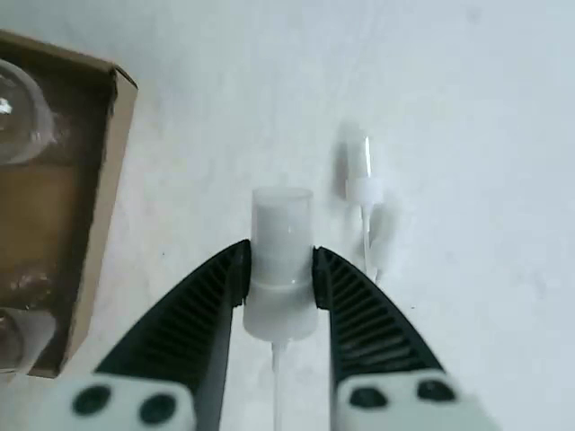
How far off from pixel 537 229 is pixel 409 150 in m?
0.131

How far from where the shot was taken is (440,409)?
7.5cm

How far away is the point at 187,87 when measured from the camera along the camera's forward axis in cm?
28.0

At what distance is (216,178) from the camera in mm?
287

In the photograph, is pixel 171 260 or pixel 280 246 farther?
pixel 171 260

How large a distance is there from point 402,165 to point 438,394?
251 mm

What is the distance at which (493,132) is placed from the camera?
324 millimetres

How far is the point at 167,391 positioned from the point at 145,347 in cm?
1.8

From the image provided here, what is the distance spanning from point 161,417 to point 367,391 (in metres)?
0.039

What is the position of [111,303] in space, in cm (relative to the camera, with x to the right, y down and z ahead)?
(-11.6, 6.4, 27.9)

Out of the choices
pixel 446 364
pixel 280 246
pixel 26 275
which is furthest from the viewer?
pixel 446 364

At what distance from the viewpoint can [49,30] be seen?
26.4 cm

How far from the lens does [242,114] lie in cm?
28.7

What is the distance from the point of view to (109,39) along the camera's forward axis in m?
0.270

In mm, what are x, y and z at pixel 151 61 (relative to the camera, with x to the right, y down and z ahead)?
(-88, -100, 275)

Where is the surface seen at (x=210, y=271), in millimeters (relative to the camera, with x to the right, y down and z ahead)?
(-22, 19, 123)

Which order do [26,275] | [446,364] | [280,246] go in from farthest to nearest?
[446,364] → [26,275] → [280,246]

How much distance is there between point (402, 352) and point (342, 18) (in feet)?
0.871

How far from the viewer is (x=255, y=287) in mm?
137

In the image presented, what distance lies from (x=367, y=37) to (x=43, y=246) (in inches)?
10.38

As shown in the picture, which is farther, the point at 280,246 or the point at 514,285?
the point at 514,285

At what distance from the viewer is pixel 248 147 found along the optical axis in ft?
0.950
